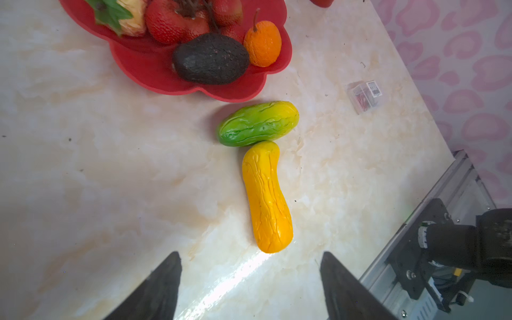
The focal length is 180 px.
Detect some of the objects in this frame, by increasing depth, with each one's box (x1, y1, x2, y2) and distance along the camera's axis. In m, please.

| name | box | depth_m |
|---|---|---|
| red fruit | [145, 0, 186, 44] | 0.184 |
| yellow squash | [242, 141, 293, 253] | 0.191 |
| red scalloped tray | [59, 0, 292, 103] | 0.197 |
| dark avocado | [172, 33, 250, 85] | 0.198 |
| red fruit | [181, 17, 210, 43] | 0.211 |
| green yellow cucumber | [217, 101, 299, 147] | 0.213 |
| orange fruit | [243, 9, 282, 67] | 0.222 |
| red fruit | [220, 24, 245, 43] | 0.235 |
| small clear plastic box | [346, 80, 385, 114] | 0.331 |

